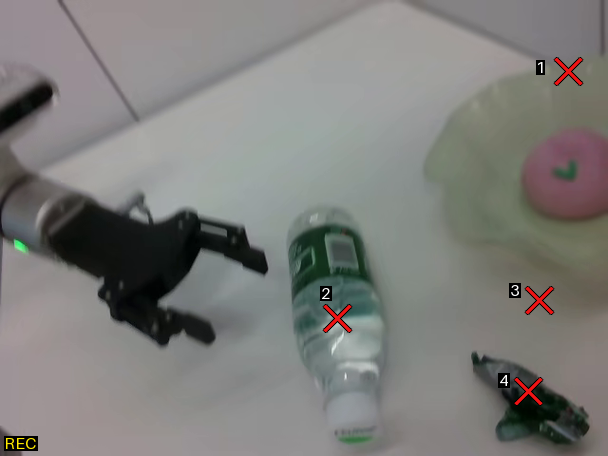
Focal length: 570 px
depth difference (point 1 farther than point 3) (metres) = 0.084
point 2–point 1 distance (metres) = 0.285
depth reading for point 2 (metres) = 0.360
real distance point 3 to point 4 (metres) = 0.082
